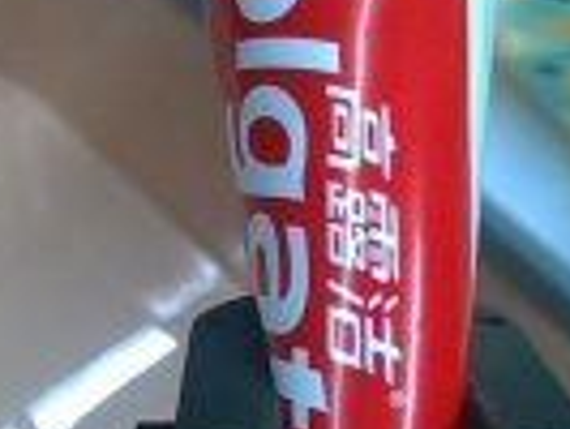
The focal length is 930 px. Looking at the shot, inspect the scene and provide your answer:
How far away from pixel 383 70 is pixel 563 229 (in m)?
0.195

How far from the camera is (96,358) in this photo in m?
0.231

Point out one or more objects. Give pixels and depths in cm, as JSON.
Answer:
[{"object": "toothpaste tube", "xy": [362, 229], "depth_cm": 8.2}]

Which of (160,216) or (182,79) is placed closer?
(182,79)

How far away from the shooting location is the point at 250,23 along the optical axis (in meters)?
0.084

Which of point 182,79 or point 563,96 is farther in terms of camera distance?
point 563,96

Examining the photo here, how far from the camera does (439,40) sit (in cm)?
8.4

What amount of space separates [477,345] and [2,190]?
18.6cm

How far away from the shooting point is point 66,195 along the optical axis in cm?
25.2

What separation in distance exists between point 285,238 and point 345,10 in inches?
0.79

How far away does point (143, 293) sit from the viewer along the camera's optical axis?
240mm

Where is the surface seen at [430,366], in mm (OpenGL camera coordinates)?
(13, -14, -82)

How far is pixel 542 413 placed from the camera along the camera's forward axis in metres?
0.080

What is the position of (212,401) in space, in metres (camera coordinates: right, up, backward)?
(-0.007, -0.017, -0.083)

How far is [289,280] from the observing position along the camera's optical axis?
0.084 meters

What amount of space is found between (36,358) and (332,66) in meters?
0.169

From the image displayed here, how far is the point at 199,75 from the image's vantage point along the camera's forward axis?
20.4cm
